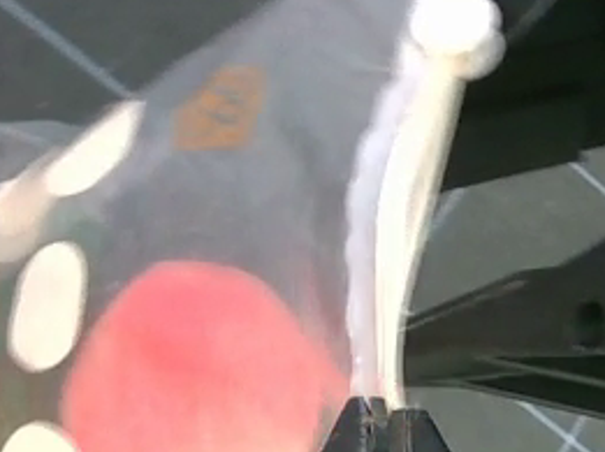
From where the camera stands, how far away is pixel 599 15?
0.170 meters

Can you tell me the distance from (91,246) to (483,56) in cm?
10.5

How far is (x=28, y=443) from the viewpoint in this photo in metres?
0.217

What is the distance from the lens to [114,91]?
14.75 inches

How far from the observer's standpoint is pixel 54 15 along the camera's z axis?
37.4cm

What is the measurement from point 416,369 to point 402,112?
0.187 ft

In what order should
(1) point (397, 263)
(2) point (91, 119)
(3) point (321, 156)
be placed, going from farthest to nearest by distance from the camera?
(2) point (91, 119) → (3) point (321, 156) → (1) point (397, 263)

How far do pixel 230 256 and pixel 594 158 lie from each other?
275mm

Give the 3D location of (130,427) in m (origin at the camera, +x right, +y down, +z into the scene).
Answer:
(-0.036, 0.043, 0.195)

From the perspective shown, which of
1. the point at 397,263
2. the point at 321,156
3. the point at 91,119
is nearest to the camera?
the point at 397,263

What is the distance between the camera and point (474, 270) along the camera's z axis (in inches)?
15.57

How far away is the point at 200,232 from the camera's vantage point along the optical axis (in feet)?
0.645

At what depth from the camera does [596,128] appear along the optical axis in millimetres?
204

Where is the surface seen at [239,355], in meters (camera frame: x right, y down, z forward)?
(-0.012, 0.025, 0.178)

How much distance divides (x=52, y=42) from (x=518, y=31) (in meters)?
0.242

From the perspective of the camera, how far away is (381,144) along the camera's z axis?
169mm

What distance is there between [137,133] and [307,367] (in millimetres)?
96

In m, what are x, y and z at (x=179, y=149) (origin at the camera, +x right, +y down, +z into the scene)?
(-0.028, -0.017, 0.215)

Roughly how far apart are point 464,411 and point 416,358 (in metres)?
0.209

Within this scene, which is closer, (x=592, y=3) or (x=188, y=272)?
(x=592, y=3)

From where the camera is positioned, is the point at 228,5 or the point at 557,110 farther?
the point at 228,5

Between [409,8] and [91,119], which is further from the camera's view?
[91,119]

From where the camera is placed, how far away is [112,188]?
0.231m
